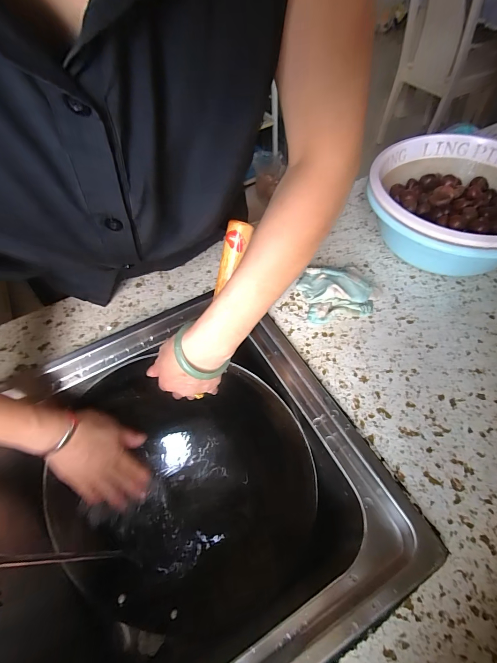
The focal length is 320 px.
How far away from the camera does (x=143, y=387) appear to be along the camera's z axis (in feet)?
1.525

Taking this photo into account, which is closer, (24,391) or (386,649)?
(386,649)

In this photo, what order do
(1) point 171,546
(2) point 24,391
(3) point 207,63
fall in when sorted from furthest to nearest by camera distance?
1. (1) point 171,546
2. (2) point 24,391
3. (3) point 207,63

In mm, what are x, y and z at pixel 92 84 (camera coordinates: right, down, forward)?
(-80, -128, 174)

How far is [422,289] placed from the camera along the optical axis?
449 millimetres

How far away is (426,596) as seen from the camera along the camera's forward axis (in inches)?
10.16

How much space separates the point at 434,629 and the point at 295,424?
223 millimetres

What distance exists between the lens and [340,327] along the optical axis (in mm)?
423

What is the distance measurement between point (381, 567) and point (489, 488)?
13.3 cm

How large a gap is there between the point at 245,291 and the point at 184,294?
18.8 centimetres

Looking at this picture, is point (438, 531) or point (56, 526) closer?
point (438, 531)

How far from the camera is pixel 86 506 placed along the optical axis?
44.6 cm

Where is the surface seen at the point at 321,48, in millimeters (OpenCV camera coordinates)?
(48, -184, 214)

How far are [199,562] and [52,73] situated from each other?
0.532 metres

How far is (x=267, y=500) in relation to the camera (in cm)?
46.0

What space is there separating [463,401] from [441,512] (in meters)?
0.125

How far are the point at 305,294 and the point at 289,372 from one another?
0.119m

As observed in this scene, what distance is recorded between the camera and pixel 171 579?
1.435 ft

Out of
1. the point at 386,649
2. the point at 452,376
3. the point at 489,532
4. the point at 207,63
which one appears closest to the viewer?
the point at 207,63

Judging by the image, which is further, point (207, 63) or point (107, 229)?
point (107, 229)

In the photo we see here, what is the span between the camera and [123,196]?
9.04 inches

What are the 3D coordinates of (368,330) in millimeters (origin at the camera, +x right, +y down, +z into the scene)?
(159, -1, 418)

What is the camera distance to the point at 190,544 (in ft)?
1.497
